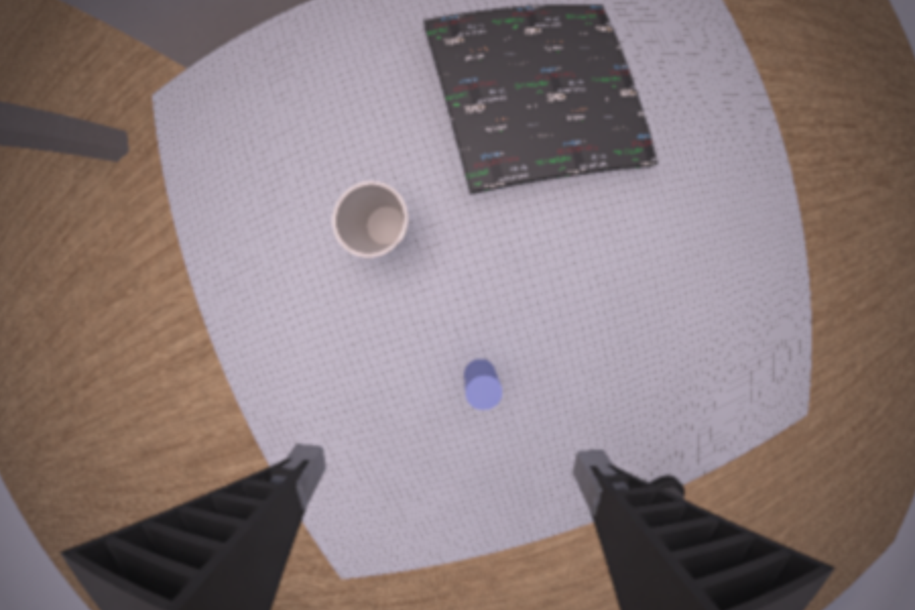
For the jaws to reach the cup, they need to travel 9.7cm left, 8.9cm up and 35.8cm forward.
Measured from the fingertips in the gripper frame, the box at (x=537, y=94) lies 10.0cm right, 24.2cm up and 34.2cm forward.
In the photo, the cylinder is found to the right of the gripper.
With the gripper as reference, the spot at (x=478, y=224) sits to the right.
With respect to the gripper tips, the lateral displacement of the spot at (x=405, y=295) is 5.7cm left.
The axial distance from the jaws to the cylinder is 29.0cm.
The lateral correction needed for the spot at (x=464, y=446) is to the right.
